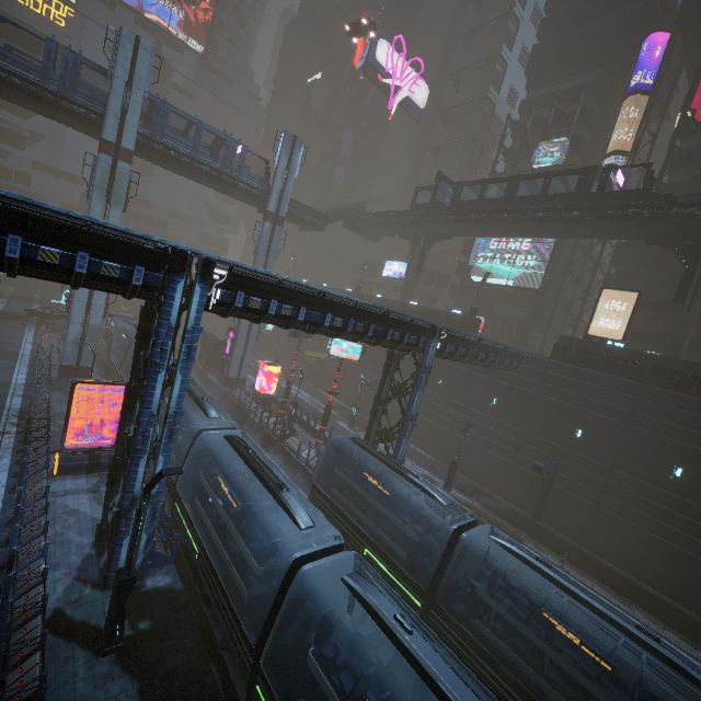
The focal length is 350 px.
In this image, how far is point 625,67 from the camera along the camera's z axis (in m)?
39.3

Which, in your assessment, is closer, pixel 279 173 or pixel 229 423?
pixel 229 423

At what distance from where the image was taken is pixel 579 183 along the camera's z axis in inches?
1098

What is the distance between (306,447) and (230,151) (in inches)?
1117

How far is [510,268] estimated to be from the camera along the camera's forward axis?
4131 cm

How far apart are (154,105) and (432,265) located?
39.8m

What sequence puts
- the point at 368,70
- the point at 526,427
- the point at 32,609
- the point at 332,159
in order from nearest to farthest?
the point at 32,609
the point at 526,427
the point at 368,70
the point at 332,159

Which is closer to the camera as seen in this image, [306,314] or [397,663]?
[397,663]

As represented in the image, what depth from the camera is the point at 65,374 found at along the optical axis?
2883 centimetres

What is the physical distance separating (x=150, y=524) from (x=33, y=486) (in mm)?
7340

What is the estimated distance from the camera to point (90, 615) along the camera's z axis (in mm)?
11266

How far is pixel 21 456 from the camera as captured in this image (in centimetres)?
1769

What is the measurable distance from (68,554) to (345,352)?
61.6 feet

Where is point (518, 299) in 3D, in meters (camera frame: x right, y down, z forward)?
(19.43, -5.89, 40.50)

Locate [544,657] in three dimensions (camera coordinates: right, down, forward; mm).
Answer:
(6479, 10238, 11680)

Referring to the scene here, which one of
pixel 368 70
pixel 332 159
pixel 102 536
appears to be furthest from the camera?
pixel 332 159

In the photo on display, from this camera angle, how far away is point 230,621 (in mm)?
10500

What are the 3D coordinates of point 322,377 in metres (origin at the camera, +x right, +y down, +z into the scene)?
(-3.88, 3.73, 48.66)

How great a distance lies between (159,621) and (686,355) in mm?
39916

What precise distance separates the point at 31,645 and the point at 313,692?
7.50 metres

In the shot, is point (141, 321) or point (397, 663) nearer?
point (397, 663)

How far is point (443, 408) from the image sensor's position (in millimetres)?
33844

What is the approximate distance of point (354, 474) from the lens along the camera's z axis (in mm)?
19000
